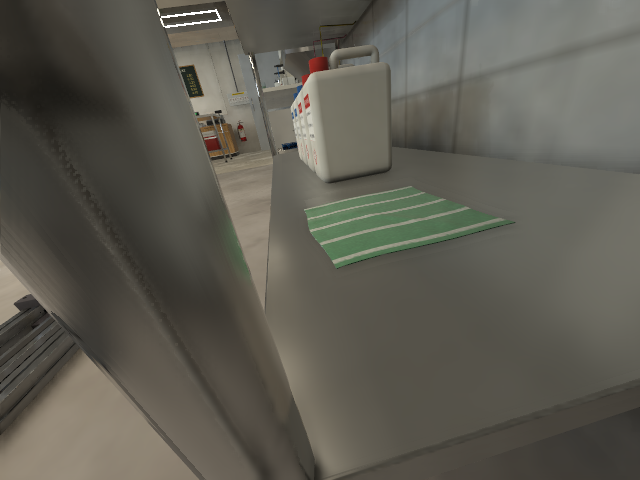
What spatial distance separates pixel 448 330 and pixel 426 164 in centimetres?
57.0

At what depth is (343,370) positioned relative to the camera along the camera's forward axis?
143 millimetres

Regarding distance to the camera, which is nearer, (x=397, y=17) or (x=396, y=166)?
(x=396, y=166)

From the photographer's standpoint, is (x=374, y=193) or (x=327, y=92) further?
(x=327, y=92)

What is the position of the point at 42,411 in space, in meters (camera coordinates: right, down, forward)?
(-0.472, 0.292, 0.391)

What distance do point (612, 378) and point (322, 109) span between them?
54.7 cm

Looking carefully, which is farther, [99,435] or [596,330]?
[99,435]

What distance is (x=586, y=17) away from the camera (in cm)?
38.3

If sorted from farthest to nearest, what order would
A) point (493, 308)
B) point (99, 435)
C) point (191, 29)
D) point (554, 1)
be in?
point (191, 29), point (554, 1), point (99, 435), point (493, 308)

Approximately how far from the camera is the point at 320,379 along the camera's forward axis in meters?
0.140

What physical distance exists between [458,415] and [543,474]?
10.24 inches

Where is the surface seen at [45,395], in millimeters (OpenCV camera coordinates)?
(-499, 283, 418)

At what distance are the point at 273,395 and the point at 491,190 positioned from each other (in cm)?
44.4

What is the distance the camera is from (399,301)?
0.616ft

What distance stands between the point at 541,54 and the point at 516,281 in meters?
0.556

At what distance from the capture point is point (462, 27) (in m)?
0.611

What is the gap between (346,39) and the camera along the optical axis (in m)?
1.394

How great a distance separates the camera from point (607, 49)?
0.368m

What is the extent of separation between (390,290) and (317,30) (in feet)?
5.109

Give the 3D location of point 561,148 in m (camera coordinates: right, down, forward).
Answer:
(0.479, -0.181, 0.456)

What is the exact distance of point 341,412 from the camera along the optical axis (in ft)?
0.402

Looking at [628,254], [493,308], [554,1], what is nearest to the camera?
[493,308]

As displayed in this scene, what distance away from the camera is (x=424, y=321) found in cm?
16.6
